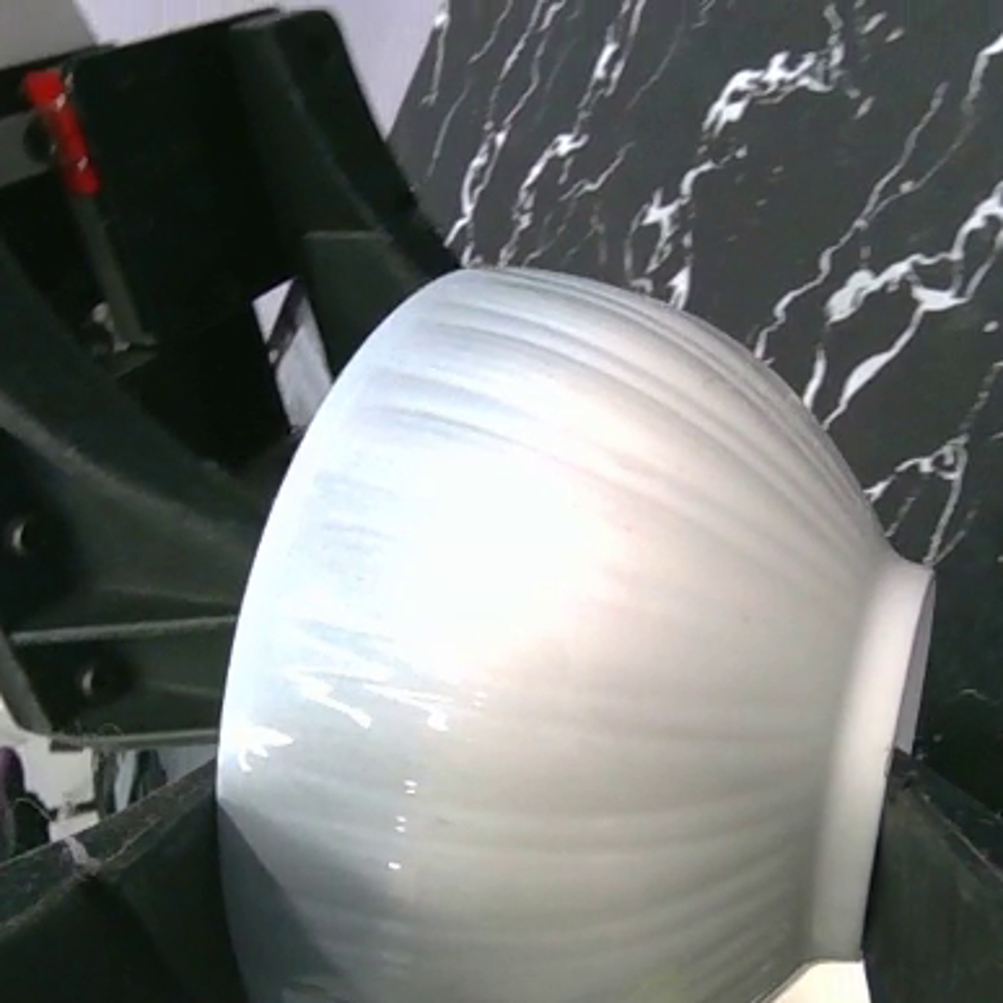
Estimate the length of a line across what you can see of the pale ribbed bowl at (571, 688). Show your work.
Physical size ≈ 7.1 cm
Opposite edges: (238, 627), (885, 776)
Size in pixels = √((885 − 238)² + (776 − 627)²) = 664 px
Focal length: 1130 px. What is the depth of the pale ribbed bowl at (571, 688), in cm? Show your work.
Depth = focal length × physical size / size in pixels = 1130 × 7.1 / 664 = 12.1 cm
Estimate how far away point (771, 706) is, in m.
0.121
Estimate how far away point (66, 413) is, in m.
0.162
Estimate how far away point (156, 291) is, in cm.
20.6
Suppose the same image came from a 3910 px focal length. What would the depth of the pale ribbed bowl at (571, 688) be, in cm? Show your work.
Depth = focal length × physical size / size in pixels = 3910 × 7.1 / 664 = 41.8 cm
